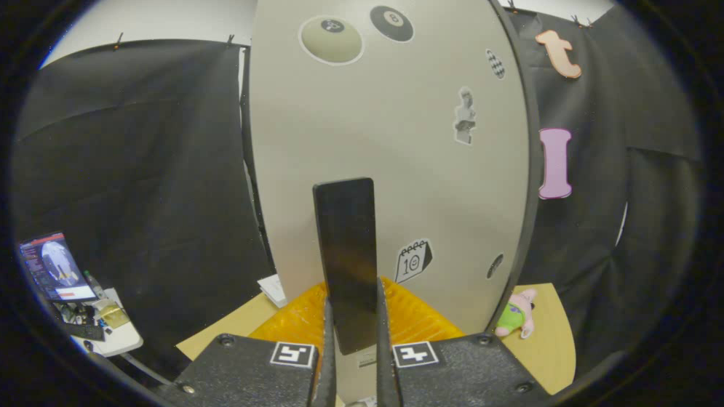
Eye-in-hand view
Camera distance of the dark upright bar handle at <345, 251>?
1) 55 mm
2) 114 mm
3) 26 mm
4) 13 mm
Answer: 2)
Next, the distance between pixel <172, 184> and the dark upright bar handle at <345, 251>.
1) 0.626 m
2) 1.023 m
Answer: 2)
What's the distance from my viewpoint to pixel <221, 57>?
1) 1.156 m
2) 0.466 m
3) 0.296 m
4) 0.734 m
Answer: 4)
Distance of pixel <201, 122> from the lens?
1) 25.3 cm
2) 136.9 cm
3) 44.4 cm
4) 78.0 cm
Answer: 4)
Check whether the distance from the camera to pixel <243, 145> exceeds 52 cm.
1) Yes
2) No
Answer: 1)
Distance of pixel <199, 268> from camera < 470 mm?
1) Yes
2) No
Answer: 2)
